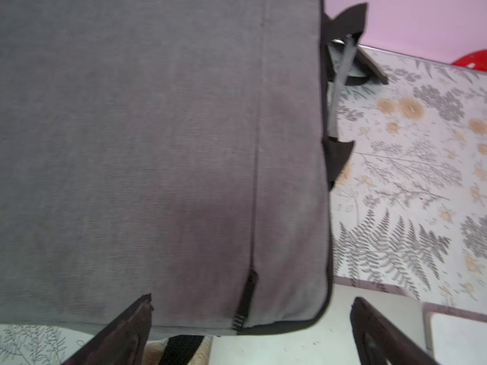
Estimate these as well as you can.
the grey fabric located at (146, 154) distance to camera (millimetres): 153
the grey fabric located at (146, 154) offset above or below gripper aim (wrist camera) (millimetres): up by 39
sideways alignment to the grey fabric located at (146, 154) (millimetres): left by 82
